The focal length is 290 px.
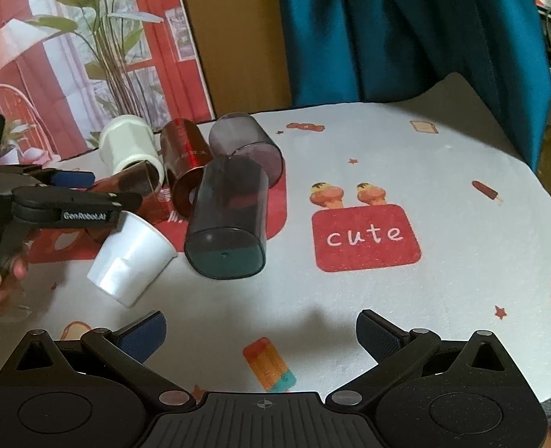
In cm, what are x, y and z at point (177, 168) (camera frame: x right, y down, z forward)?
(-9.9, -5.8, 28.7)

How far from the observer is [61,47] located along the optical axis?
50.2 cm

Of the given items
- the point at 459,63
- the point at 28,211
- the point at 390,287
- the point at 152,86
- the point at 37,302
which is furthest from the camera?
the point at 152,86

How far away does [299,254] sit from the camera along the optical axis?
251mm

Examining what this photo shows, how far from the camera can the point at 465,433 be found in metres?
0.036

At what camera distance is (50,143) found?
67.1 centimetres

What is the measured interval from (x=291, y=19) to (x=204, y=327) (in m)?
0.452

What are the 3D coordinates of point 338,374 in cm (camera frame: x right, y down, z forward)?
(4.2, 9.7, 17.1)

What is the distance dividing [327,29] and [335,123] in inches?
6.44

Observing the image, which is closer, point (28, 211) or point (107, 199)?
point (28, 211)

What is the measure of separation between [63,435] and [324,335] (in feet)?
0.595

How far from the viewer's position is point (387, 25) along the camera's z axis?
0.358 meters

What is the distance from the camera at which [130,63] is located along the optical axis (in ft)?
1.948

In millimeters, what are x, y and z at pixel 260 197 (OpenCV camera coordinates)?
(-12, -22, 238)

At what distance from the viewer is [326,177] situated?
328mm

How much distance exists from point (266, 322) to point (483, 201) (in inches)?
10.35

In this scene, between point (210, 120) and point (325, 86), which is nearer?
point (325, 86)

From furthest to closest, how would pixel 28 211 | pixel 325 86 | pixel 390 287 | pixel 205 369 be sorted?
pixel 325 86
pixel 390 287
pixel 205 369
pixel 28 211

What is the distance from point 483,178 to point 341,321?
0.864ft

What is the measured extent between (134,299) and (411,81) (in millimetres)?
536

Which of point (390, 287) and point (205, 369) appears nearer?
point (205, 369)

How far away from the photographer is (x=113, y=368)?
62 millimetres

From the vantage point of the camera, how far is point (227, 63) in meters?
0.585
